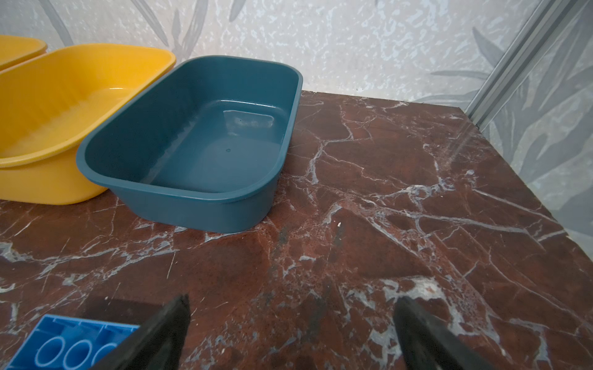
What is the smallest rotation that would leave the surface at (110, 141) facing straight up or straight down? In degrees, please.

81 degrees

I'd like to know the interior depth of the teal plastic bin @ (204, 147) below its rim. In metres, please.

0.063 meters

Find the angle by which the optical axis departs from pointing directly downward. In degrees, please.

43 degrees

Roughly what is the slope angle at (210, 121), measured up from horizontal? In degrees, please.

2 degrees

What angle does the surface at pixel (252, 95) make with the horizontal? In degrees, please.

78 degrees

